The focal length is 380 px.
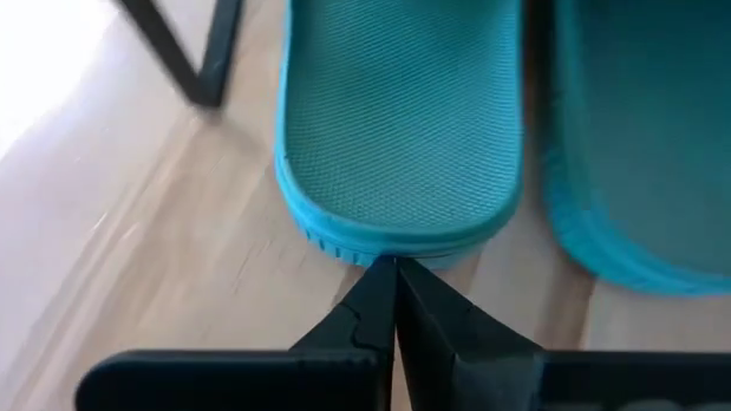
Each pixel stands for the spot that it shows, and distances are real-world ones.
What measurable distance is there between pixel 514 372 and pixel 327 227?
7.8cm

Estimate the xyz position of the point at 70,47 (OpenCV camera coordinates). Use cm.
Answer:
(-12.5, -6.7, 16.0)

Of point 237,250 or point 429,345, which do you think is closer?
point 429,345

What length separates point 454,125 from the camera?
0.128m

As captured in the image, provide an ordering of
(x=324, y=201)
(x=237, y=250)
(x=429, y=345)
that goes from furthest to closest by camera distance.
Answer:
(x=237, y=250) > (x=324, y=201) > (x=429, y=345)

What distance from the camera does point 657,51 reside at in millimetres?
146

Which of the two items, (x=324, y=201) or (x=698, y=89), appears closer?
(x=324, y=201)

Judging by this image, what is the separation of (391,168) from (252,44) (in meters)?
0.097

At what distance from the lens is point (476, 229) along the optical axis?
11.5 cm

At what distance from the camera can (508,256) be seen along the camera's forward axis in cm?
14.7

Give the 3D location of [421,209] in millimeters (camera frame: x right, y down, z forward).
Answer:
(17, 1, 116)

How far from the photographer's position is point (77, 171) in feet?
0.472

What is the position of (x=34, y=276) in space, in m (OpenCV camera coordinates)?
(-0.114, 0.025, 0.131)

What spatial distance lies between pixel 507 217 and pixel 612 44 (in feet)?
0.285

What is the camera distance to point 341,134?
0.123m

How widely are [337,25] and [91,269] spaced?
0.401 ft

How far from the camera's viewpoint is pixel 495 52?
0.139 meters

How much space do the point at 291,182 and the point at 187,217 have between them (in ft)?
0.174

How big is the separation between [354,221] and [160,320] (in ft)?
0.255

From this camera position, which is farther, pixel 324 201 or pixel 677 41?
pixel 677 41

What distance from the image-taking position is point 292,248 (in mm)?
141

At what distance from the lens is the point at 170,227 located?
0.140m

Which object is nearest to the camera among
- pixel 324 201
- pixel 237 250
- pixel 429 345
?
pixel 429 345
